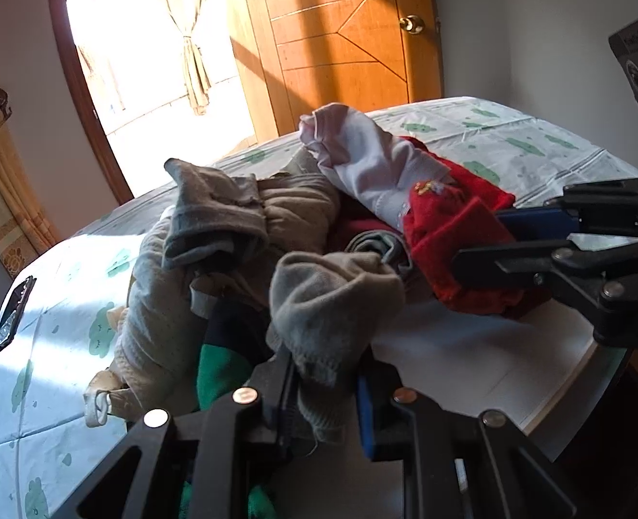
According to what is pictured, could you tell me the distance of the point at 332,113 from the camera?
22.8 centimetres

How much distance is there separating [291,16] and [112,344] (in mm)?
1261

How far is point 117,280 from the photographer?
28.8 cm

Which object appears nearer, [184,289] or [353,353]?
[353,353]

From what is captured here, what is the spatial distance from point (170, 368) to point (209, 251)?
2.93 inches

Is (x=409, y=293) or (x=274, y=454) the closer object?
(x=274, y=454)

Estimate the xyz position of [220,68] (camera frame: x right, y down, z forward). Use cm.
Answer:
(-90.3, -174.0, 218.9)

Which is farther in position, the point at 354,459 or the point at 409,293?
the point at 409,293

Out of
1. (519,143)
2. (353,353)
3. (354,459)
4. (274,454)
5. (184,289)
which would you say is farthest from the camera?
(519,143)

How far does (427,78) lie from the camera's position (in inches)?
31.81

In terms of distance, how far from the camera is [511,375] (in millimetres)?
138

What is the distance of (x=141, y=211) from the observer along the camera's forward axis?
42.2 centimetres

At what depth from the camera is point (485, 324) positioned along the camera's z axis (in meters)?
0.169

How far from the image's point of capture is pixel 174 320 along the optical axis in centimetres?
15.7

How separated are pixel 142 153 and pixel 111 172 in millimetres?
1515

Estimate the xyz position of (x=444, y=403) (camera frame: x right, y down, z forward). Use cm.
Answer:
(6.9, 7.9, 13.8)

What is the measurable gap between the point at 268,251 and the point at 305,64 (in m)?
1.172

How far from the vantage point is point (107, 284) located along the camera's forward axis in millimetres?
288

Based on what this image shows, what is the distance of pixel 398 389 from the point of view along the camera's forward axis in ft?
0.262

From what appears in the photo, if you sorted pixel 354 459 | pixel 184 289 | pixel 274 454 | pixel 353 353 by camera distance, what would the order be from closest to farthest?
pixel 274 454
pixel 353 353
pixel 354 459
pixel 184 289

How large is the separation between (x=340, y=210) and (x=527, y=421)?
0.619 feet

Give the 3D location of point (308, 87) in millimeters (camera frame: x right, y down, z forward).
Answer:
(-51, -735, 1116)

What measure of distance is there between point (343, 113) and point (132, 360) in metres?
0.241
